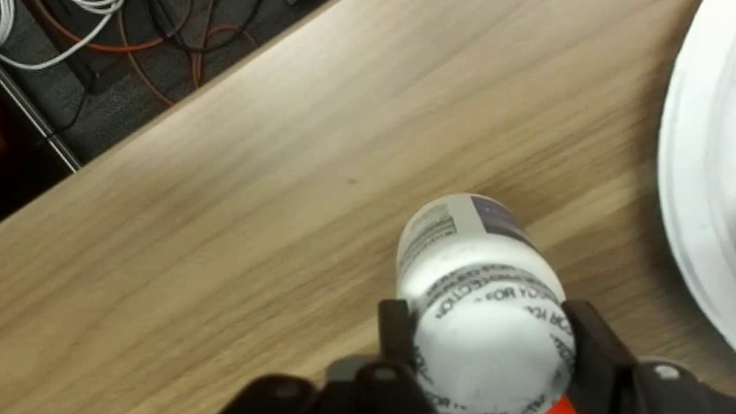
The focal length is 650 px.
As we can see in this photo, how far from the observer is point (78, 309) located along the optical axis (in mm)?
296

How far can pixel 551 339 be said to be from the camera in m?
0.15

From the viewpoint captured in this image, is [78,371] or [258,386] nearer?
[258,386]

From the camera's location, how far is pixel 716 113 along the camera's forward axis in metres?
0.24

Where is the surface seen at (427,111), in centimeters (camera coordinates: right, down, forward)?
(2.4, -3.8, 26.6)

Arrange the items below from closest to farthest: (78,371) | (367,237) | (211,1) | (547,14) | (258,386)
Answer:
(258,386) < (547,14) < (367,237) < (78,371) < (211,1)

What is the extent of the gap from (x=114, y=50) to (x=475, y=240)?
1390 millimetres

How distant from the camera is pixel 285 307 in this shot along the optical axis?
28.6cm

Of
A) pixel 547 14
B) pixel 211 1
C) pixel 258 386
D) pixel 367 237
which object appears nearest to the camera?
pixel 258 386

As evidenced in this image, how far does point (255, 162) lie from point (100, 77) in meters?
1.28

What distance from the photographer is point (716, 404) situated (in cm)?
12.4

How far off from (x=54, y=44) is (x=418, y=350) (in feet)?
4.84

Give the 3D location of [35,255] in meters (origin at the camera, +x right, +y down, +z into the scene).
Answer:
(-0.150, 0.022, 0.294)

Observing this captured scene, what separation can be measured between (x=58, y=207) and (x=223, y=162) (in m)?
0.08

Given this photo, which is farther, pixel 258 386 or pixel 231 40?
pixel 231 40

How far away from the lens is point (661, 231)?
0.27m

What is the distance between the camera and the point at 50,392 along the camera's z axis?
1.001ft

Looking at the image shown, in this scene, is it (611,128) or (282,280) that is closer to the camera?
(611,128)

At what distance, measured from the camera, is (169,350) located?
29.5cm

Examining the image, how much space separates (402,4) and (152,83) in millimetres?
1249

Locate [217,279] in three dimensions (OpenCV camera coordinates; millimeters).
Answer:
(-67, 33, 287)

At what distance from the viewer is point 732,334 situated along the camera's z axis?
0.25 meters

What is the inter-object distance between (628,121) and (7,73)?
4.852 ft
